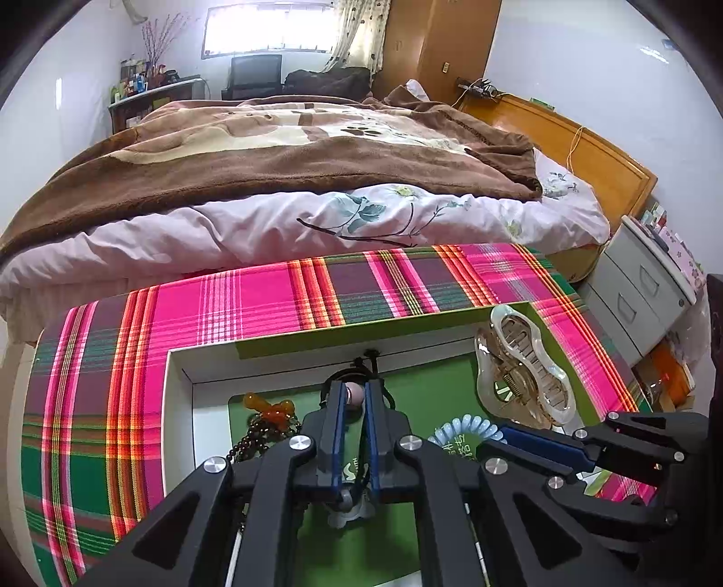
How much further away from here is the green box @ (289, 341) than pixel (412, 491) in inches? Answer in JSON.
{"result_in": 2.9}

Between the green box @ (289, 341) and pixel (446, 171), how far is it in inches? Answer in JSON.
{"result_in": 27.5}

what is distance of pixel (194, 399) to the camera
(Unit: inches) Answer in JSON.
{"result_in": 5.2}

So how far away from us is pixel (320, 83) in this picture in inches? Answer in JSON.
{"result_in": 60.0}

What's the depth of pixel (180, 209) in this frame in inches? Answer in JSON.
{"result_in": 13.1}

